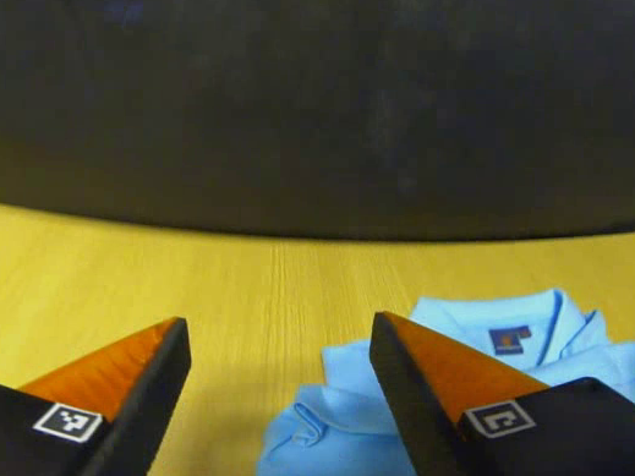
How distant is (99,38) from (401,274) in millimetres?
295

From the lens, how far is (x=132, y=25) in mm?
186

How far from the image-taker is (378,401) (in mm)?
208

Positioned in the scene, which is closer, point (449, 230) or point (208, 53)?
point (208, 53)

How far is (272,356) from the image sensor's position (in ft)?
0.732

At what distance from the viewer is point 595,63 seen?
0.805 ft

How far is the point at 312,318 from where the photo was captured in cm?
25.5

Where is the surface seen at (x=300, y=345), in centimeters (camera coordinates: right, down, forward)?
(-0.9, 7.6, 23.3)

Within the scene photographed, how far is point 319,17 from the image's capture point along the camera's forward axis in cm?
20.3

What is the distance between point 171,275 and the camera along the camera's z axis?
0.266 metres

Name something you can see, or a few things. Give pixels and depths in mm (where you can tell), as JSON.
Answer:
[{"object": "yellow wooden table", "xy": [255, 291], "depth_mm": 268}, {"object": "light blue shirt", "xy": [341, 475]}, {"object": "black booth wall", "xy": [280, 86], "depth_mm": 233}]

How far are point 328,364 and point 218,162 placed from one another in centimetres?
17.3

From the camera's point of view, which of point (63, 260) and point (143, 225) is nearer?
point (63, 260)

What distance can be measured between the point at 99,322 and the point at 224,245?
123 millimetres

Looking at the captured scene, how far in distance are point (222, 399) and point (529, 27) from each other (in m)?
0.341

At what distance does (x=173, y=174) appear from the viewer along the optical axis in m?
0.270

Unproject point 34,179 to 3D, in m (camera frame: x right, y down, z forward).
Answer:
(-0.230, -0.043, 0.257)

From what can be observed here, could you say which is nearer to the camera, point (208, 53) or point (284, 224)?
point (208, 53)
